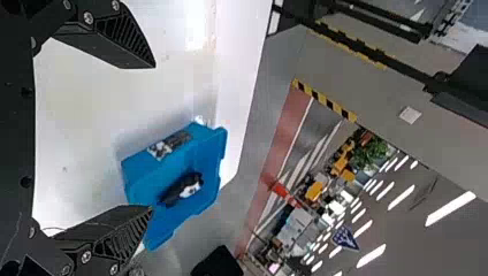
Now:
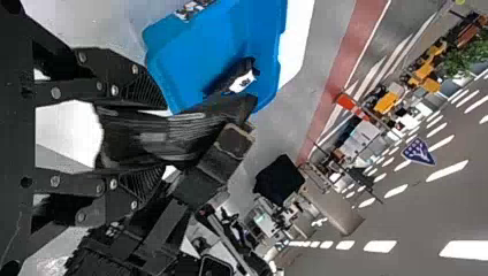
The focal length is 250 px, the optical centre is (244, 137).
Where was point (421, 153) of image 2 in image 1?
[348, 239]
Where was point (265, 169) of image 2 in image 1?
[202, 263]
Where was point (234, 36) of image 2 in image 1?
[186, 157]
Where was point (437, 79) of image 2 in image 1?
[353, 170]
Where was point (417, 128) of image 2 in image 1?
[343, 213]
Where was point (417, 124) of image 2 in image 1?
[343, 210]
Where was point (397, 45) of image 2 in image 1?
[318, 142]
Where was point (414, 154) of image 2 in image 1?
[342, 240]
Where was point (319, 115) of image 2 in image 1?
[256, 203]
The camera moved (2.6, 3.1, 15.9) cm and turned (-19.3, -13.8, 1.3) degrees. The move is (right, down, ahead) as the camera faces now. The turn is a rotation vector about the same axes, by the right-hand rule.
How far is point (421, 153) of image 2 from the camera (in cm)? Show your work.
Match in image 1: (348, 239)
Lens distortion: small
Corrected for the turn = (348, 239) rotated by (19.3, 13.8, -1.3) degrees = (418, 153)
Disparity in x = 418 − 421 = -3 px, too small to triangulate
Depth by eye ≈ 388.0 cm
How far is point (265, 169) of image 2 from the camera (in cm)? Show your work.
Match in image 1: (202, 263)
Lens distortion: small
Corrected for the turn = (202, 263) rotated by (19.3, 13.8, -1.3) degrees = (266, 169)
Disparity in x = 266 − 265 = 1 px, too small to triangulate
Depth by eye ≈ 504.7 cm
